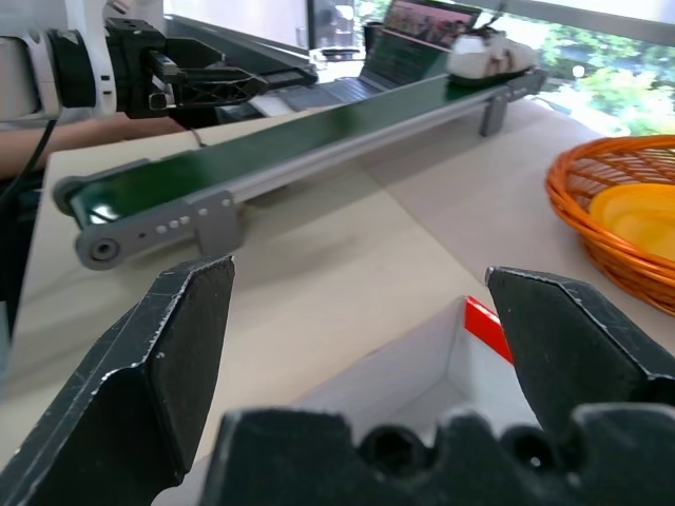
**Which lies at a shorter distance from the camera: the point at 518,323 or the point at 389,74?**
The point at 518,323.

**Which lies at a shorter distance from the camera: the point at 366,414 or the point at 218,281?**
The point at 218,281.

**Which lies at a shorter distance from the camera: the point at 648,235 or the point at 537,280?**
The point at 537,280.

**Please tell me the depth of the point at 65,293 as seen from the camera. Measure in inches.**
14.9 in.

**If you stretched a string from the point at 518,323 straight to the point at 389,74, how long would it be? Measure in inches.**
36.6 in.

